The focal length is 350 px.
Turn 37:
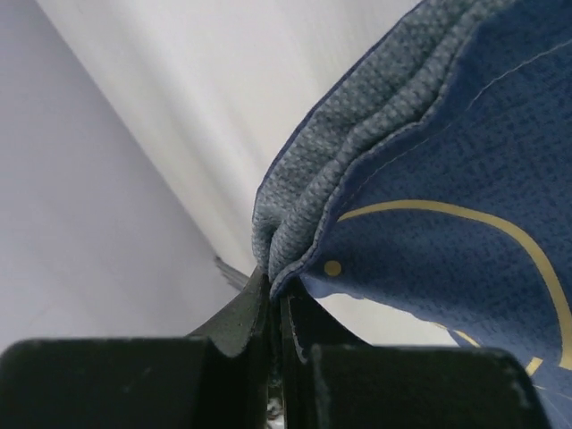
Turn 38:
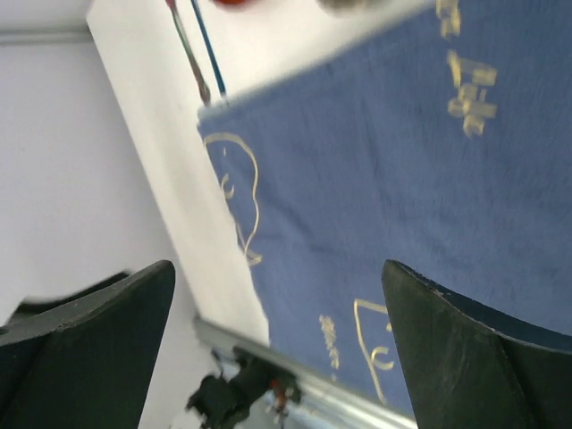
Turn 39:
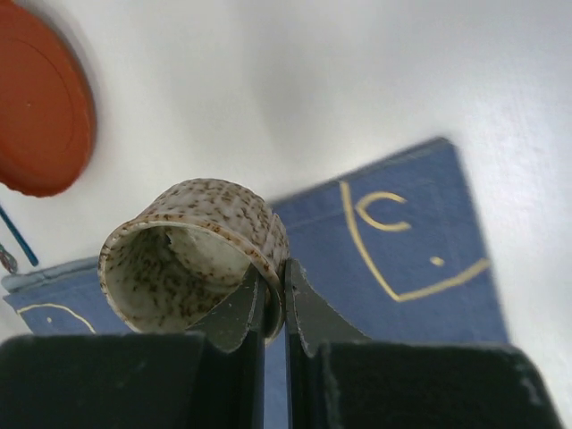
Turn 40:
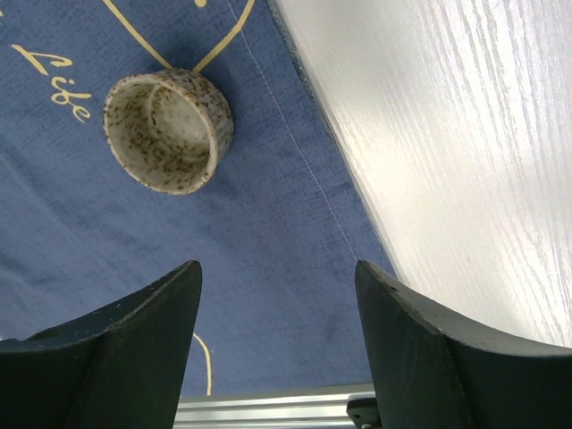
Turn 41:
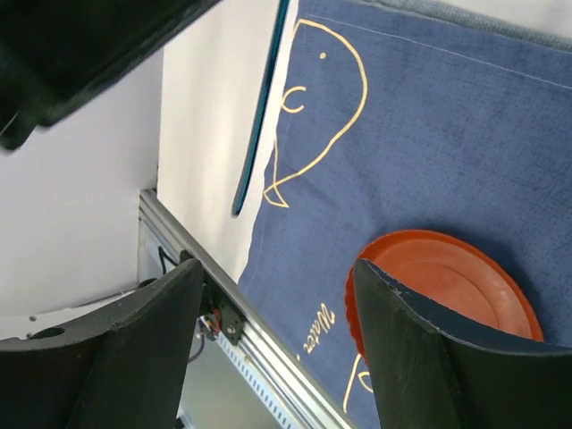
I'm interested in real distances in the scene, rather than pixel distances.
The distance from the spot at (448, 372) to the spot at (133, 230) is 85.7 centimeters.
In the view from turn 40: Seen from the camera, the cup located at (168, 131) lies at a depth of 23.5 centimeters.
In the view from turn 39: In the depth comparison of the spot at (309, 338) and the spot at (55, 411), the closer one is the spot at (55, 411).
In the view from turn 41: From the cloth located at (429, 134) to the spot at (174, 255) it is 55.9 centimeters.
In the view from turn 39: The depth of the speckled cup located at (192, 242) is 16.1 centimeters.
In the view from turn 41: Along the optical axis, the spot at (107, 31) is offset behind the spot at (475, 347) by 2.4 centimeters.
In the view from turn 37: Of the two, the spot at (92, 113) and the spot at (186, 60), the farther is the spot at (92, 113).
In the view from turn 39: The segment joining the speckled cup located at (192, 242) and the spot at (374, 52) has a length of 16.6 centimeters.
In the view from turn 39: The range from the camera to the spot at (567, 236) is 23.1 centimeters.
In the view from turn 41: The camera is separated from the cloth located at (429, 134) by 28.2 centimeters.
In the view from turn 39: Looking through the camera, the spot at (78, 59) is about 28.9 centimeters away.
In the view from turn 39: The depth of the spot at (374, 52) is 22.3 centimeters.
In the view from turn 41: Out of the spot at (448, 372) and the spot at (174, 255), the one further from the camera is the spot at (174, 255).
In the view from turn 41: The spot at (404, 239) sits 31.0 centimeters from the camera.
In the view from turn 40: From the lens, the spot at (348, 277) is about 27.0 centimeters away.
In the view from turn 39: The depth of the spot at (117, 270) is 13.6 centimeters.
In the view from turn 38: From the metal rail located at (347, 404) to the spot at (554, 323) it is 34.6 centimeters.
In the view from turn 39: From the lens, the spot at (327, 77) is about 23.7 centimeters away.
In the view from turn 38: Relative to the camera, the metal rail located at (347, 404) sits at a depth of 52.4 centimeters.
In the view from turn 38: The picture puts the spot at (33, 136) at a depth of 71.3 centimeters.
